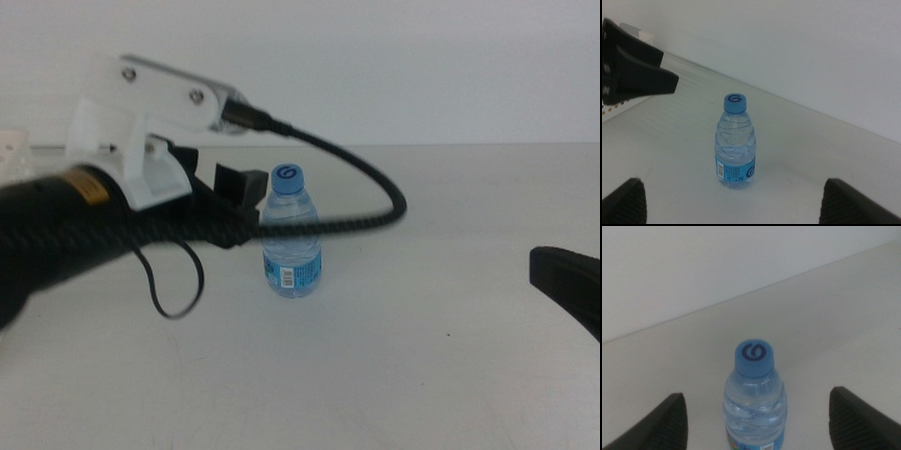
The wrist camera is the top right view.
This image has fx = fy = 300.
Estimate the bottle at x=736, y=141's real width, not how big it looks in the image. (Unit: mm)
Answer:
I'd put it at 62 millimeters.
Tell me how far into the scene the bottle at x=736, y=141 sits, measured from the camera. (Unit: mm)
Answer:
The camera is 437 millimeters from the bottle at x=736, y=141.
